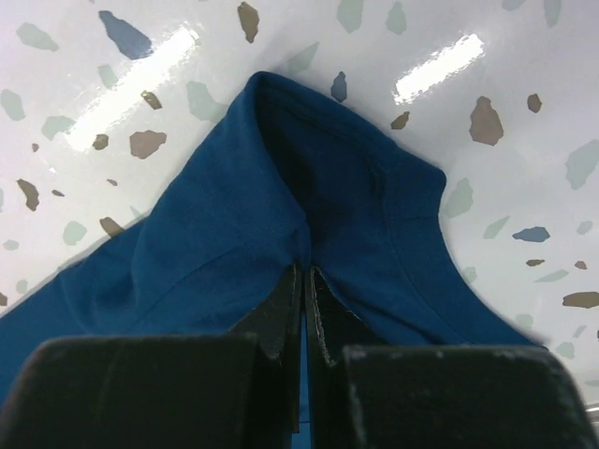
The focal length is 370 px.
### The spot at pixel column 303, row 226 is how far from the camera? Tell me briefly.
Roughly 16.4 centimeters.

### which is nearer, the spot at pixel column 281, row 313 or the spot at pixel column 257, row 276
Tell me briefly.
Looks like the spot at pixel column 281, row 313.

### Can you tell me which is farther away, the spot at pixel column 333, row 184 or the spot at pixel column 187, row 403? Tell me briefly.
Farther: the spot at pixel column 333, row 184

